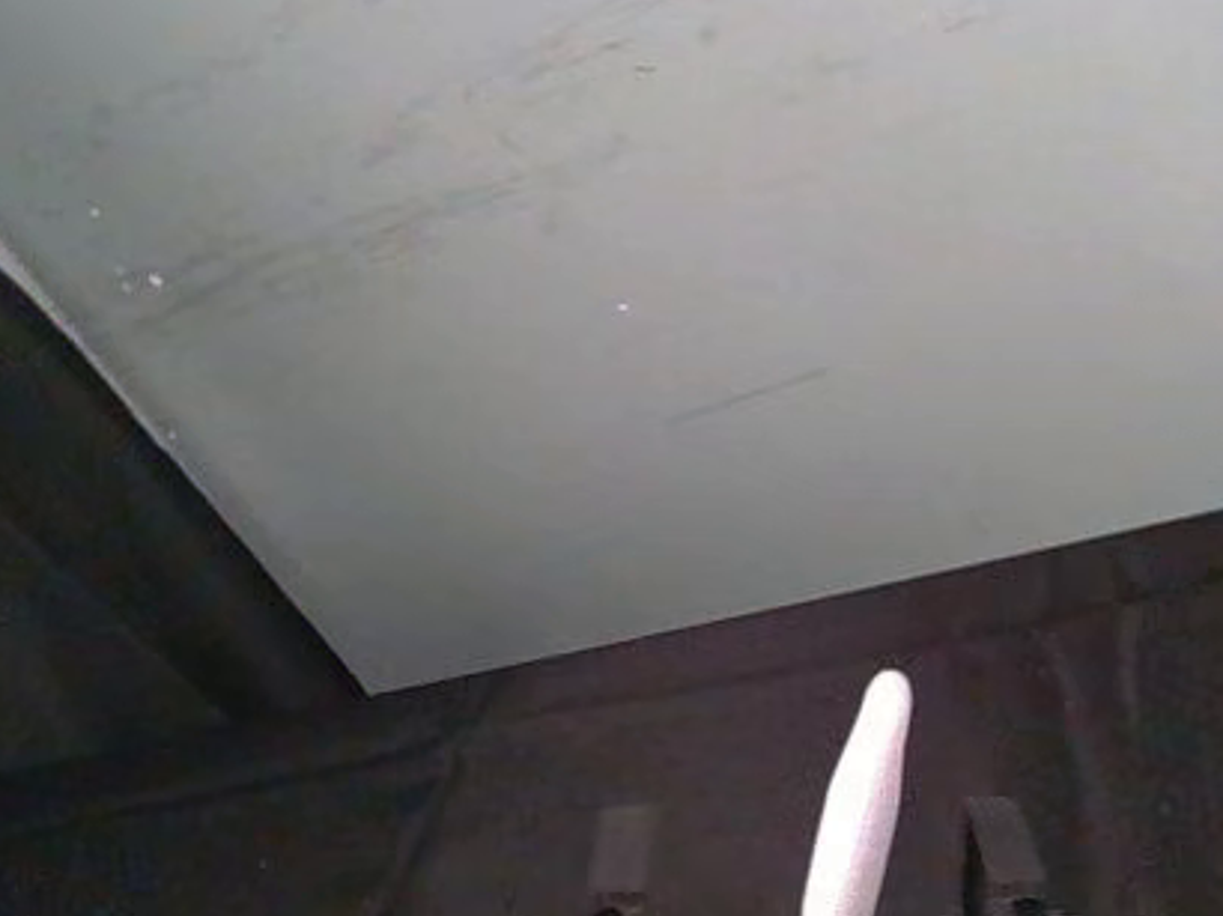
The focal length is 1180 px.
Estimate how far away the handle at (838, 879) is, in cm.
16.6
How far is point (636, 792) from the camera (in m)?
0.437
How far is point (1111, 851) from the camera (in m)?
0.334
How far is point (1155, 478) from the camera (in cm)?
77.0
